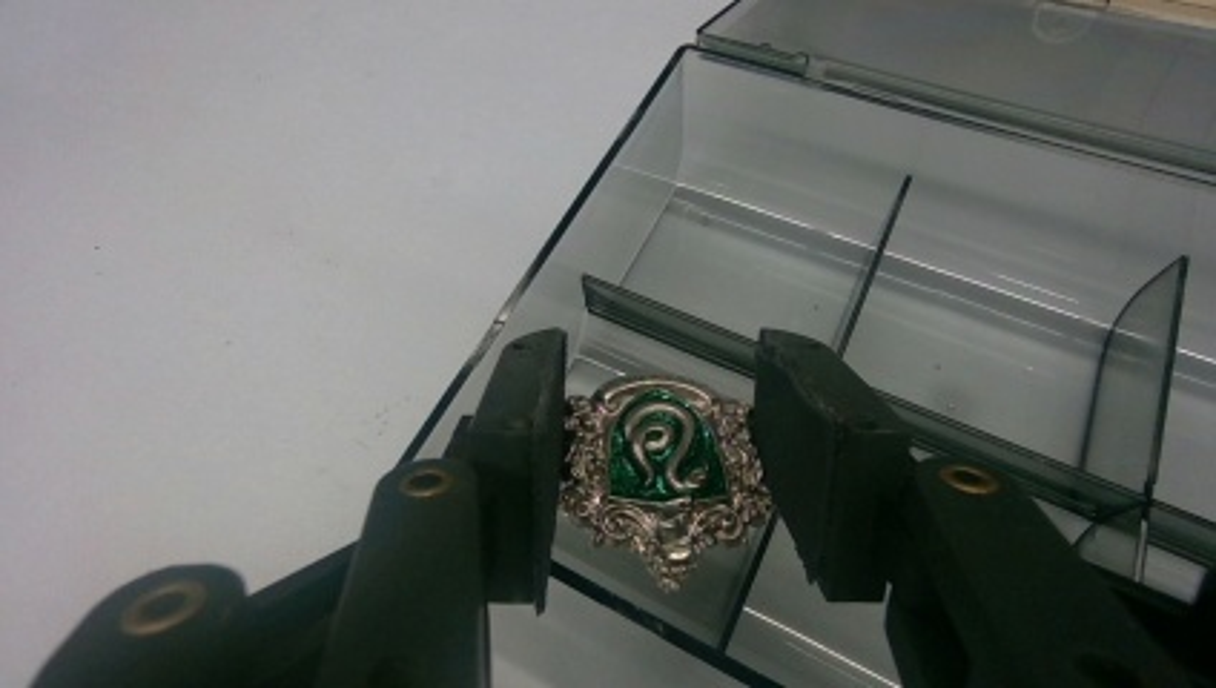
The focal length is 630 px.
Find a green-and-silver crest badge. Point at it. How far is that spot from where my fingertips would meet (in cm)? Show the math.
Where the fingertips would meet: pixel (656, 379), depth ≈ 11.2 cm
Green-and-silver crest badge: pixel (663, 494), depth ≈ 9.0 cm
Forward = object depth − fingertip depth = 9.0 − 11.2 = -2.2 cm
Right of the fingertips ≈ -0.1 cm
Down from the fingertips ≈ 1.5 cm
Total distance = √(forward² + right² + down²) = √((-2.2)² + (-0.1)² + 1.5²) = 2.7 cm
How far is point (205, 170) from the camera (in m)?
0.213
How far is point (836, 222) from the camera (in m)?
0.175
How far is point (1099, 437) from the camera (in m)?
0.136
